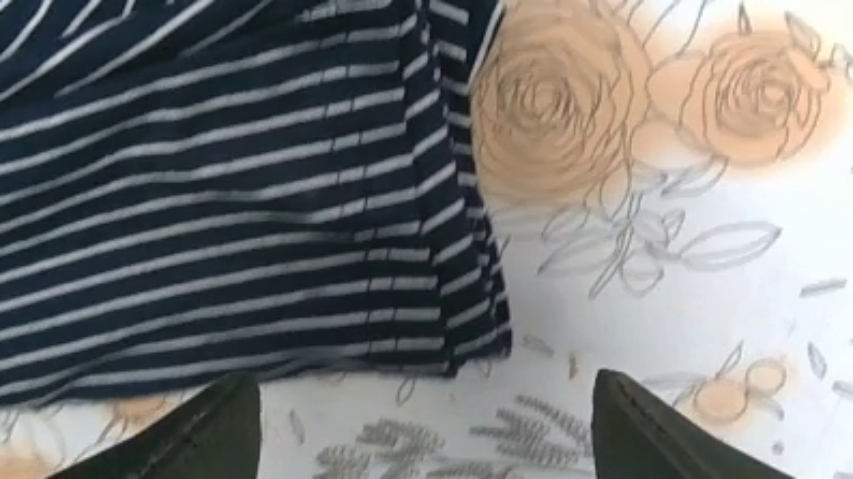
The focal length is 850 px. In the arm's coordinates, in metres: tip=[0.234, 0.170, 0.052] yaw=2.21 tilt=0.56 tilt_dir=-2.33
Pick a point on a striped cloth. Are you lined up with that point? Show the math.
Striped cloth: at (142, 147)
Where the gripper would land: (439, 340)
Gap right in the picture: about -0.057 m
Gap up in the picture: about 0.040 m
Picture right, in the arm's axes = (cos(yaw), sin(yaw)) = (cos(2.21), sin(2.21)) = (-0.597, 0.803)
Picture up, in the arm's axes = (-sin(yaw), cos(yaw)) = (-0.803, -0.597)
Move = gap right * picture right + gap up * picture up = -0.057 * (-0.597, 0.803) + 0.040 * (-0.803, -0.597) = (0.002, -0.070) m
Goal = tip + move = (0.234, 0.170) + (0.002, -0.070) = (0.236, 0.100) m
Distance to move = sqrt(0.002^2 + (-0.070)^2) = 0.070 m
Lined up (within 0.02 m)? 0.070 >= 0.02, so no
